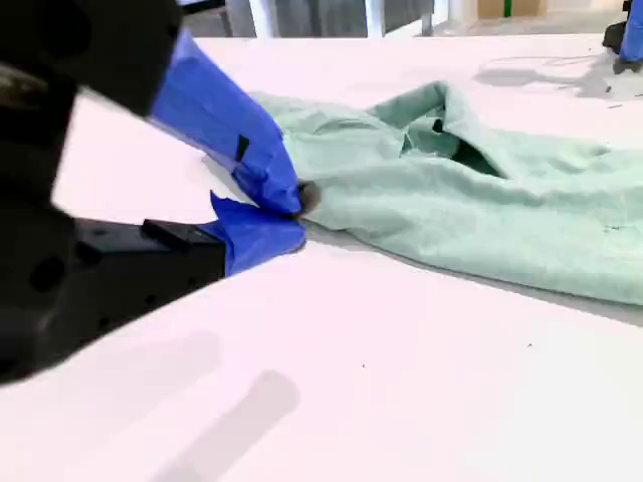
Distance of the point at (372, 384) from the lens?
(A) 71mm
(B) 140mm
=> B
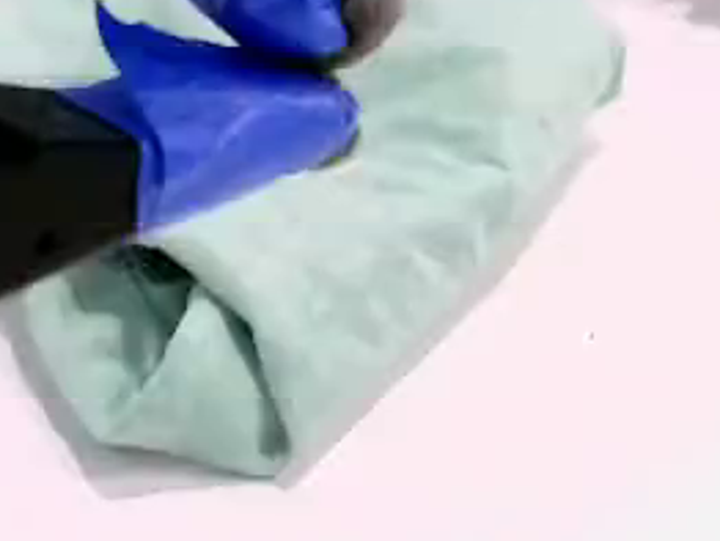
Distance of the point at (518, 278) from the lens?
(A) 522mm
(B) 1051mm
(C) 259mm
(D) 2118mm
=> C
